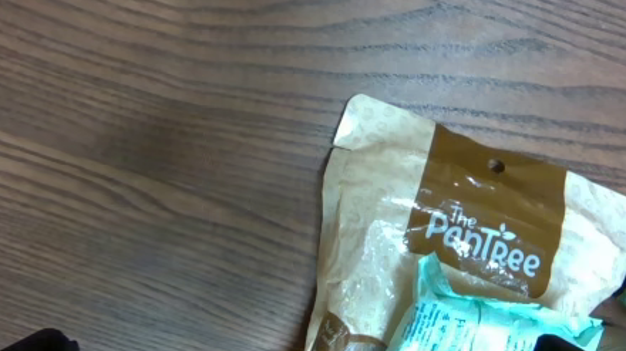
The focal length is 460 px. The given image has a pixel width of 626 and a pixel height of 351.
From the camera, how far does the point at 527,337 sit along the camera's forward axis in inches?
7.26

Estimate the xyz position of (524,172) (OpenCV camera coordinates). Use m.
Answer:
(0.101, -0.001, 0.225)

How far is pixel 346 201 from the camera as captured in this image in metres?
0.215

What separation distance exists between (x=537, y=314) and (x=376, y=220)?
75 millimetres

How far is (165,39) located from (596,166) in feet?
0.721

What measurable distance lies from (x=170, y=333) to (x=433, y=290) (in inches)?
5.61

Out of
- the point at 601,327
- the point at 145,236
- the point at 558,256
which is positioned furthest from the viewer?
the point at 145,236

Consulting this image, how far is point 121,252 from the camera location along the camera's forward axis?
0.235 meters

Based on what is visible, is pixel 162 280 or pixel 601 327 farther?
pixel 162 280

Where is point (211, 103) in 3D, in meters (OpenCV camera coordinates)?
(-0.050, -0.035, 0.224)

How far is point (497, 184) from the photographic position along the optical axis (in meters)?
0.218

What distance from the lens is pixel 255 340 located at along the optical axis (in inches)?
9.66

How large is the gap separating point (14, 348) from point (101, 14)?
0.180 meters

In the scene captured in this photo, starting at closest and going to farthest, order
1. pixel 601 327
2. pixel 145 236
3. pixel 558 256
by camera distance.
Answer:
1. pixel 601 327
2. pixel 558 256
3. pixel 145 236

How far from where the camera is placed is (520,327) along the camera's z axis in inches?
7.30

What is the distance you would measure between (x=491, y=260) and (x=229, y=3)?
16.8cm

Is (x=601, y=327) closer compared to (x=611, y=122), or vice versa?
(x=601, y=327)

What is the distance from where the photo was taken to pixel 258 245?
0.236 metres

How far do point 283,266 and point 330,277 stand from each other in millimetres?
34

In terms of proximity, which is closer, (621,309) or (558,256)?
(558,256)

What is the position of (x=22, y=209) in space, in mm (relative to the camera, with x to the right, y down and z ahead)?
(-150, 18, 230)

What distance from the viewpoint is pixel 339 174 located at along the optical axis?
0.723 feet

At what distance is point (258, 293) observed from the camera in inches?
9.48
